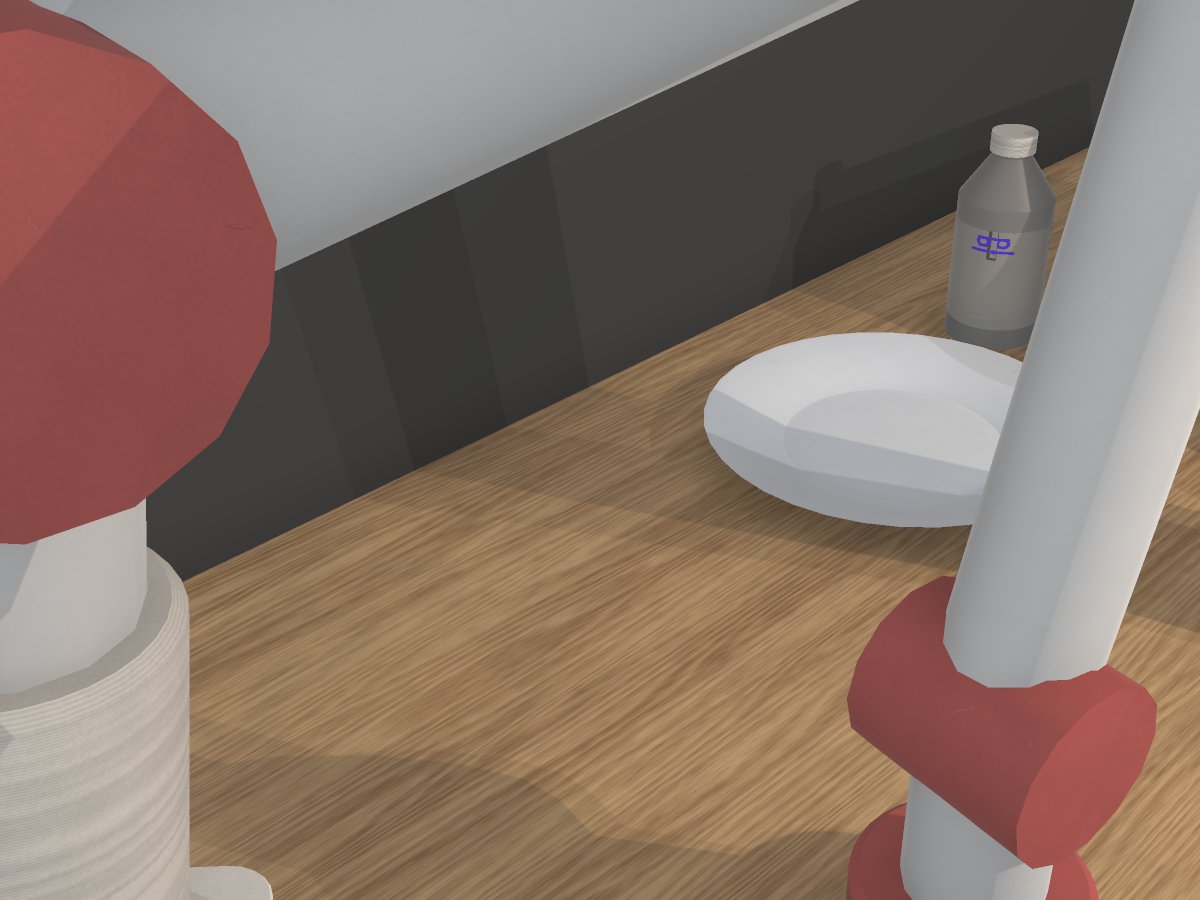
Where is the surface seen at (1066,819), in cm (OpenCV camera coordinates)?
(15.8, 12.5, 48.2)

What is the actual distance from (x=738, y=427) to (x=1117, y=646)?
267 millimetres

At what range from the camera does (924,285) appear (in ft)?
3.56

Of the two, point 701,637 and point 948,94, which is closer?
point 701,637

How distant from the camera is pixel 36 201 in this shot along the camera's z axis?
18.5 centimetres

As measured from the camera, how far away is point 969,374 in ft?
3.08

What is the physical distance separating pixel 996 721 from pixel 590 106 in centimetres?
29.3

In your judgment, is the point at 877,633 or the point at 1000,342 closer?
the point at 877,633

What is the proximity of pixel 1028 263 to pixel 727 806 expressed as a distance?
0.49 meters

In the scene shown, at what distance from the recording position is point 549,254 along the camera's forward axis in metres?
0.89

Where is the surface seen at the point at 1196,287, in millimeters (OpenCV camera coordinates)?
(174, -48, 416)

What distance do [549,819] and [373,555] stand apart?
229mm

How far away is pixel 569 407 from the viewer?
37.04 inches

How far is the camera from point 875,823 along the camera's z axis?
1.888 ft

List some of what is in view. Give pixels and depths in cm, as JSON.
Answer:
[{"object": "plate", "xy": [867, 425], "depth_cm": 90.2}]

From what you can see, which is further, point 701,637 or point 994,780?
point 701,637

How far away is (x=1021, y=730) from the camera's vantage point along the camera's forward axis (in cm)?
46.2

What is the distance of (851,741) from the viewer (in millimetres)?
665
